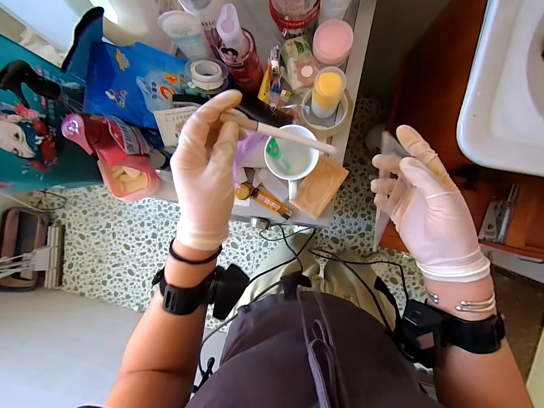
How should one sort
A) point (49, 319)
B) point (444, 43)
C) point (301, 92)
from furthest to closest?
point (49, 319) > point (444, 43) > point (301, 92)

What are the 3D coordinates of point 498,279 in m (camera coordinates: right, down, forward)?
(1.161, 0.385, 1.179)

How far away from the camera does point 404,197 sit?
0.894ft

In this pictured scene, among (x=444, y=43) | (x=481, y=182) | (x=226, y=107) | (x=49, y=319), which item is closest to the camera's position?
(x=226, y=107)

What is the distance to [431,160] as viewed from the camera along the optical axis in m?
0.25

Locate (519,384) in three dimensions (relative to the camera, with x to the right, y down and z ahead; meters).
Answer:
(0.251, 0.183, 0.234)

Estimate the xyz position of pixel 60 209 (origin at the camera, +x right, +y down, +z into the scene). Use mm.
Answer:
(-1229, 31, 1345)

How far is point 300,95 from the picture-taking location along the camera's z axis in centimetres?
41.8

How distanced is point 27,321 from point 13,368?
294 millimetres

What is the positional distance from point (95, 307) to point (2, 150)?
4.508 ft

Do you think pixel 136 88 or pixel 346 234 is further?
pixel 346 234

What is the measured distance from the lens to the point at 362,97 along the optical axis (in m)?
1.15

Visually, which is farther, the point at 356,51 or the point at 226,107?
the point at 356,51

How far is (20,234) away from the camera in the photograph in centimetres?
128.7

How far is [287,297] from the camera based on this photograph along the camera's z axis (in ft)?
1.26

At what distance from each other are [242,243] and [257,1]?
1048mm

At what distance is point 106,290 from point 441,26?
1.90 metres

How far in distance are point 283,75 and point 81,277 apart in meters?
1.60

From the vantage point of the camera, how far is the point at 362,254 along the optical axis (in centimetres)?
121.7

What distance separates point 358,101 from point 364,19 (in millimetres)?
816

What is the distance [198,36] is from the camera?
349mm

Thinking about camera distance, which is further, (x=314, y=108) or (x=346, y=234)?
(x=346, y=234)

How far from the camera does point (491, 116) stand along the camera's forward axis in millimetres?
376
